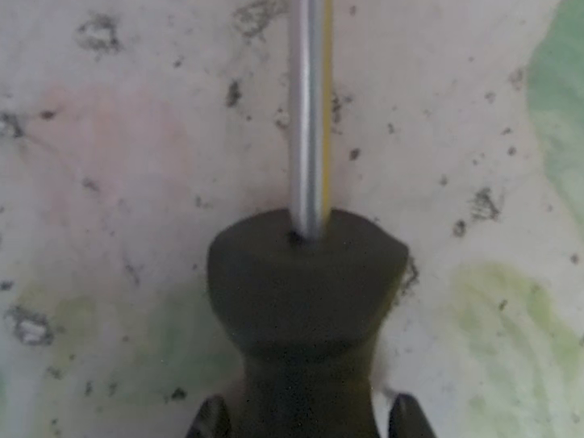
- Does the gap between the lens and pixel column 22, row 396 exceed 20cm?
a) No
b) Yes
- a)
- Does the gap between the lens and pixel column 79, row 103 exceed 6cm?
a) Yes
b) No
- a)
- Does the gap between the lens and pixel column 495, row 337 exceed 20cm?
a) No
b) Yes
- a)
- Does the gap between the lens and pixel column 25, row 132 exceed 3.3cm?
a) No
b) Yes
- b)
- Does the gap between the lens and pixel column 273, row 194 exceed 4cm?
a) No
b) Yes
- b)
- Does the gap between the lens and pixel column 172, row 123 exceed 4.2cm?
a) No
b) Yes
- b)
